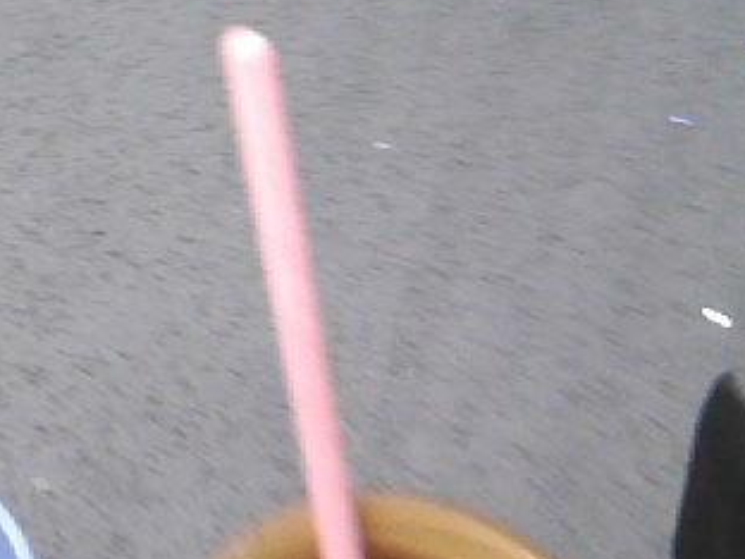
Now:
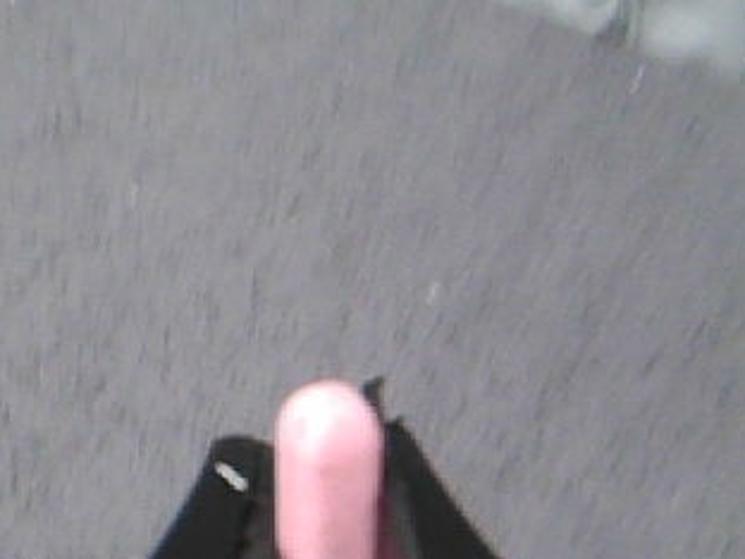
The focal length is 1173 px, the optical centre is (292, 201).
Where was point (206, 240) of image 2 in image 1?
[180, 122]
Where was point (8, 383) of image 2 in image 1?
[18, 241]
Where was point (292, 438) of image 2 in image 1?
moved
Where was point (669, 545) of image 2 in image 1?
[594, 309]
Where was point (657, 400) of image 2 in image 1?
[580, 206]
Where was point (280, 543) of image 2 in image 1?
moved
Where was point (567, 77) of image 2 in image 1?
out of view
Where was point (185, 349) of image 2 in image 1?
[168, 204]
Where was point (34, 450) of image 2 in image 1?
[46, 287]
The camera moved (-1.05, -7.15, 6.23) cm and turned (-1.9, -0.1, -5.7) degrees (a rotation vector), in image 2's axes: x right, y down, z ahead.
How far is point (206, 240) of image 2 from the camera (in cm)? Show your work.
Match in image 1: (180, 122)
Lens distortion: small
Without the rotation = (180, 122) rotated by (1.9, 0.1, 5.7) degrees = (192, 72)
Shift in y = 72 - 240 = -168 px
Pixels from centre = 72 - 201 = -129 px
Depth = (focal length * move down - pixels from centre * move ahead) / shift = (1173 * (-7.15) - (-129) * 6.23) / (-168) = (-8386.95 - (-803.67)) / (-168) = -7583.28 / (-168) = 45.1 cm
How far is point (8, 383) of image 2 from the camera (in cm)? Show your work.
Match in image 1: (18, 241)
Lens distortion: small
Without the rotation = (18, 241) rotated by (1.9, 0.1, 5.7) degrees = (20, 175)
Shift in y = 175 - 383 = -208 px
Pixels from centre = 175 - 201 = -26 px
Depth = (focal length * move down - pixels from centre * move ahead) / shift = (1173 * (-7.15) - (-26) * 6.23) / (-208) = (-8386.95 - (-161.98)) / (-208) = -8224.97 / (-208) = 39.5 cm
